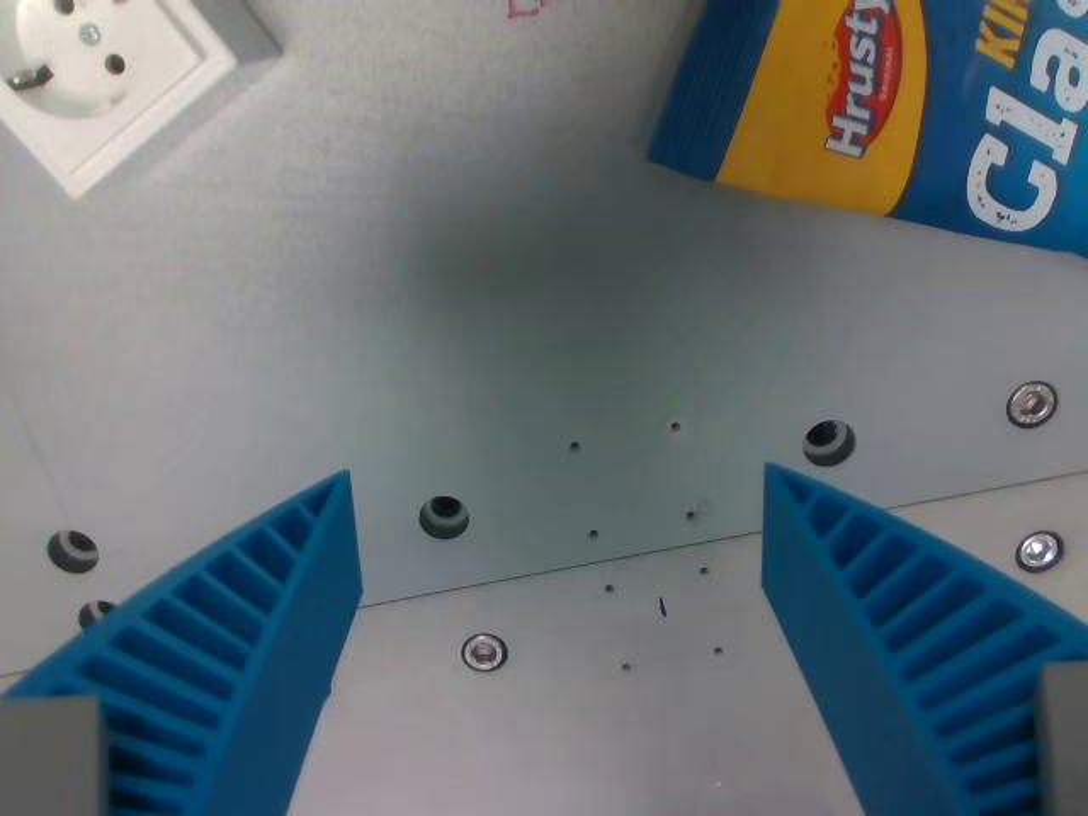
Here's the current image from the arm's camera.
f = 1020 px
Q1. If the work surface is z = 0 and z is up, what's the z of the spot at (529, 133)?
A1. 0 mm

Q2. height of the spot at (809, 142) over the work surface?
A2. 33 mm

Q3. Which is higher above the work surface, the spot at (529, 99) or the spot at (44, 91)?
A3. The spot at (44, 91)

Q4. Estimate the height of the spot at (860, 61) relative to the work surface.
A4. 32 mm

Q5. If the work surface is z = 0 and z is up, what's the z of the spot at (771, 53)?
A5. 33 mm

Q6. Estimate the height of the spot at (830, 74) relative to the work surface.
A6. 32 mm

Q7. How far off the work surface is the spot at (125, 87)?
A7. 40 mm

